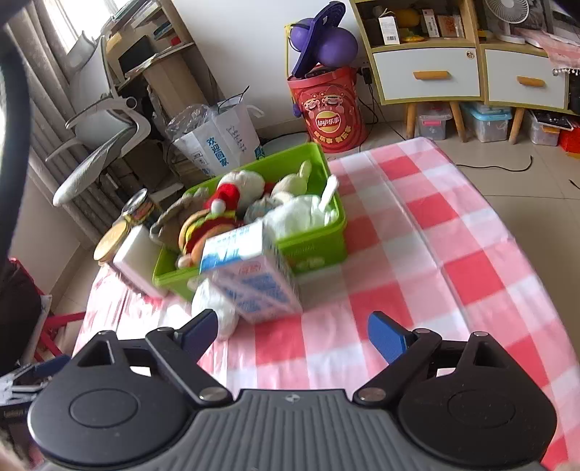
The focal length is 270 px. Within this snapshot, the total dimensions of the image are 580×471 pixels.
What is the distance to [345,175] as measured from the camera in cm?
43.4

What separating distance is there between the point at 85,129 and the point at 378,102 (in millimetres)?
1472

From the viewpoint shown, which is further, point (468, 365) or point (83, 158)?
point (83, 158)

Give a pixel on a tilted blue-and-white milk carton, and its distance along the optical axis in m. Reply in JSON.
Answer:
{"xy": [253, 279], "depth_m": 0.246}

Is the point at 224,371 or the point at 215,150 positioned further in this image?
the point at 215,150

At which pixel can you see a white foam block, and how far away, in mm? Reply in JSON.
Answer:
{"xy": [135, 259], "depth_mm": 346}

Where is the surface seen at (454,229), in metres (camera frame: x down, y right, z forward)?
(-0.027, 0.198, 0.287)

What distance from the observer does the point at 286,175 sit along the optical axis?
0.441 meters

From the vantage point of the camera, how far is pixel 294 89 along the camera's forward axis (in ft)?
3.084

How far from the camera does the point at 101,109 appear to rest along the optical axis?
79.3cm

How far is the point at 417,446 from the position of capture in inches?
1.50

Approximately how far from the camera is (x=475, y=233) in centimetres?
27.1

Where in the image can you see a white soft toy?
(217, 304)

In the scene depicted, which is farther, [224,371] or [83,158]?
[83,158]

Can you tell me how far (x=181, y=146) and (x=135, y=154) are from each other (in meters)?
0.728

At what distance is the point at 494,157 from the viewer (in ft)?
2.460

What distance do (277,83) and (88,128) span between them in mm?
1018

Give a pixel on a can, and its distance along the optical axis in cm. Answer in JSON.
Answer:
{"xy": [139, 208], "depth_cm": 36.0}

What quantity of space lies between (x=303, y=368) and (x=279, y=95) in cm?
129.6

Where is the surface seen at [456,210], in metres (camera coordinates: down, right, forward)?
(-0.054, 0.213, 0.303)

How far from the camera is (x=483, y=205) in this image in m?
0.291

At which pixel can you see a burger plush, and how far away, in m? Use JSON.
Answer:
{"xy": [197, 232], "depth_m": 0.301}

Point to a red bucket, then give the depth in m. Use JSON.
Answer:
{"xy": [328, 108], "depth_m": 0.944}
